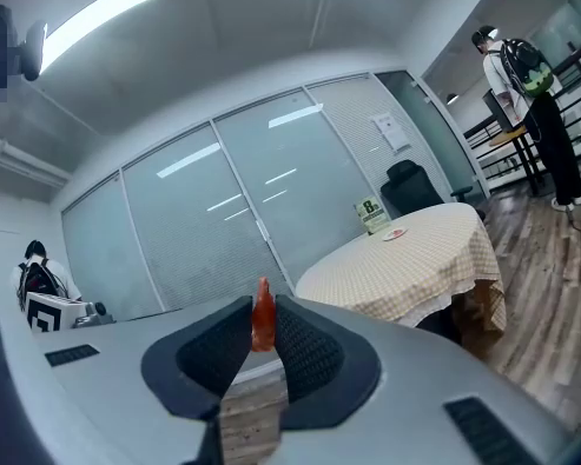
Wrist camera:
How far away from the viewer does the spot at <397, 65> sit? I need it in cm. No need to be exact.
188 centimetres

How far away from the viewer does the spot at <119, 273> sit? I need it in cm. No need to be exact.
121 centimetres

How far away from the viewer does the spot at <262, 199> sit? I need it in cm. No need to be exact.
147 centimetres

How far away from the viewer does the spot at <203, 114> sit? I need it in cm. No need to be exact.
142 centimetres

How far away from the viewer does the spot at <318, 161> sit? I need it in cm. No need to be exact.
157 centimetres

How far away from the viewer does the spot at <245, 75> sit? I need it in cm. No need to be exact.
151 centimetres

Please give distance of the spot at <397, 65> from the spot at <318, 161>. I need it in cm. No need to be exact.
237 centimetres

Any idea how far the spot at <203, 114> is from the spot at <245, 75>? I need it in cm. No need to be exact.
71 centimetres

